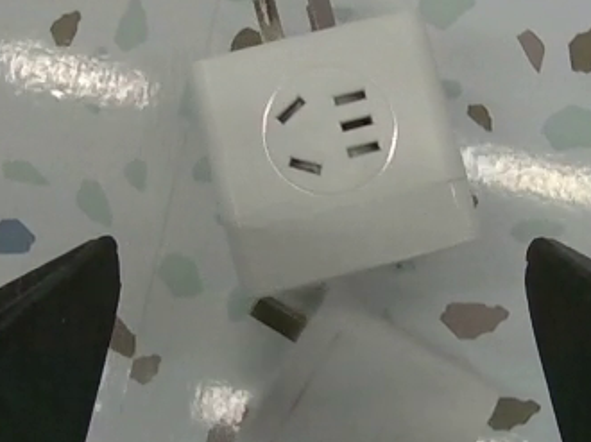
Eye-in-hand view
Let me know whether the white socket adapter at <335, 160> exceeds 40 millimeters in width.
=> Yes.
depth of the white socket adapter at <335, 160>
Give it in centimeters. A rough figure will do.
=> Roughly 17 centimeters.
